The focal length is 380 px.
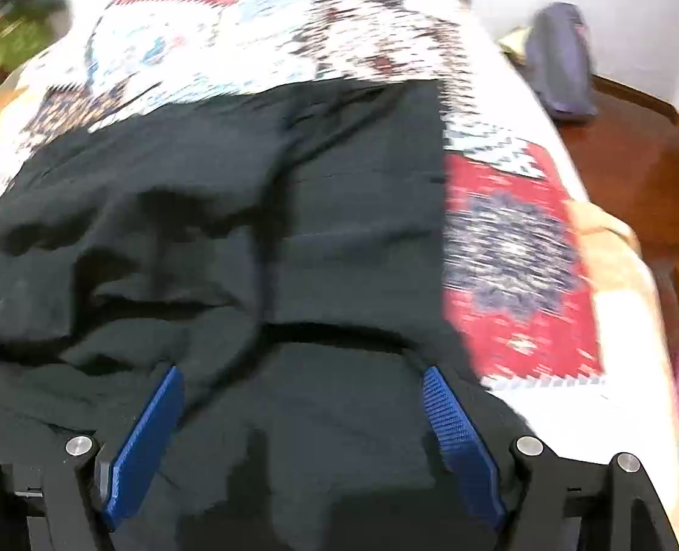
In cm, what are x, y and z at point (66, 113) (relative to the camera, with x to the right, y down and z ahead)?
(-45.0, -27.8, 46.1)

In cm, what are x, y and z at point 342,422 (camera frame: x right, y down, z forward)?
(0.3, 7.6, 18.3)

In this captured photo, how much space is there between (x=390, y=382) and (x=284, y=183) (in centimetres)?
16.1

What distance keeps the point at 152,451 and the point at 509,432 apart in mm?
88

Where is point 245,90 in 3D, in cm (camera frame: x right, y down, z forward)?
(-9.3, -19.1, 34.1)

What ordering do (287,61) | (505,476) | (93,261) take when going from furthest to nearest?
(287,61) → (93,261) → (505,476)

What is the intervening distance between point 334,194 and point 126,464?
0.23 meters

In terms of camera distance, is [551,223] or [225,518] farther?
[551,223]

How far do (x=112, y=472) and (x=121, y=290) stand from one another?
0.14m

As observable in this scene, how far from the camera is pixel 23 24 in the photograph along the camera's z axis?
0.89 metres

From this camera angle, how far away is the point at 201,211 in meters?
0.20

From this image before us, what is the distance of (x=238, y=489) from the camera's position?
0.15 m

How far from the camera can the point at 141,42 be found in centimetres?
45.8

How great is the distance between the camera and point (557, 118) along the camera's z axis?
111.0 centimetres

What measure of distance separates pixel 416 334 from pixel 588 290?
6.20 inches

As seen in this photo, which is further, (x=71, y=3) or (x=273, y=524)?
(x=71, y=3)

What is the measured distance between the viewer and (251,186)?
0.691 feet

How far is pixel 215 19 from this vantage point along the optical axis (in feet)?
1.63

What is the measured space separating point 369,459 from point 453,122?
341 mm

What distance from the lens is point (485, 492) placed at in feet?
0.22

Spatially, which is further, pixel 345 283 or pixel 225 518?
pixel 345 283

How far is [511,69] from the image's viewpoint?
0.47 meters

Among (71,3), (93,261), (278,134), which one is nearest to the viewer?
(93,261)
